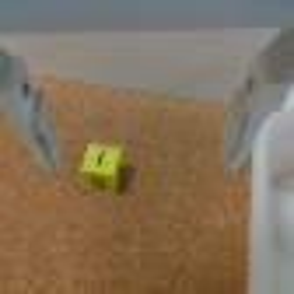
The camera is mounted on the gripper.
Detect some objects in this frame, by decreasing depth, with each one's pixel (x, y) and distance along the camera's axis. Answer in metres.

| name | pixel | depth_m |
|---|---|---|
| yellow cube | [99, 169] | 0.360 |
| white plastic bin | [271, 229] | 0.266 |

